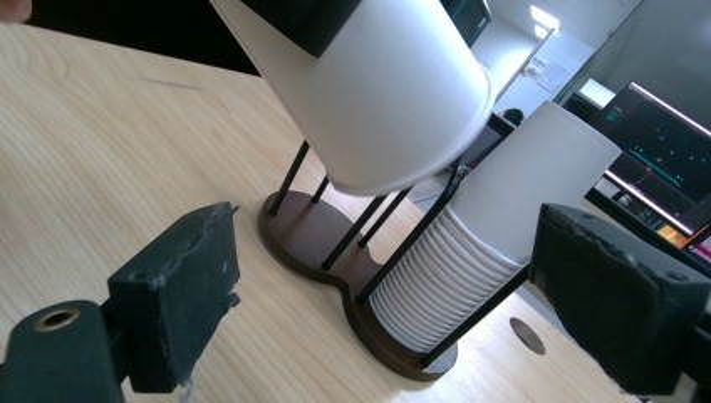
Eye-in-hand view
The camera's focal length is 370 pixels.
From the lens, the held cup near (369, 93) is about 112 millimeters away.
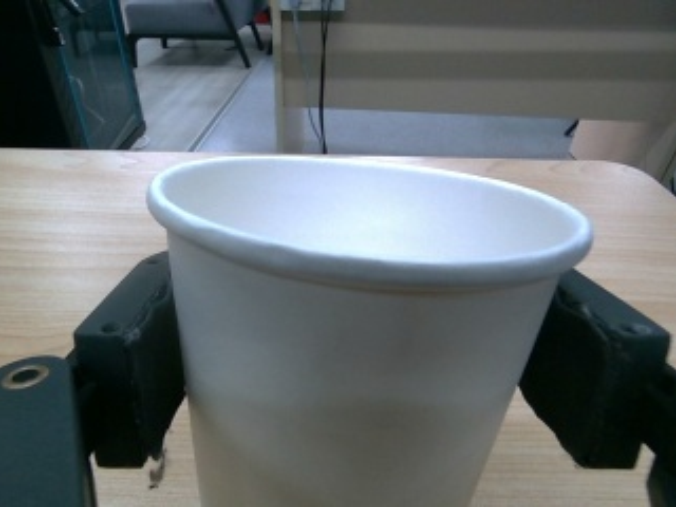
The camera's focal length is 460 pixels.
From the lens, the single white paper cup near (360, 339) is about 57 millimeters away.
